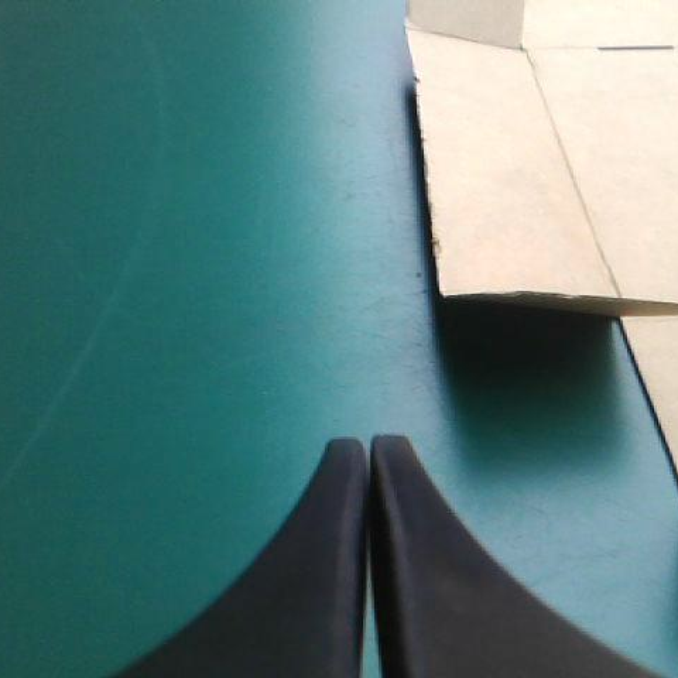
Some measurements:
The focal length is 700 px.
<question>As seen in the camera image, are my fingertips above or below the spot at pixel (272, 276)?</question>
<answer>Below.</answer>
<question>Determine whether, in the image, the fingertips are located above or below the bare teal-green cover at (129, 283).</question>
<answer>Below.</answer>
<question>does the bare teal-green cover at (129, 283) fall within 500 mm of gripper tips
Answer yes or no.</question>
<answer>Yes.</answer>
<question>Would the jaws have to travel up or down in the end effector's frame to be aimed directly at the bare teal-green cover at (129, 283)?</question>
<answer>Down.</answer>
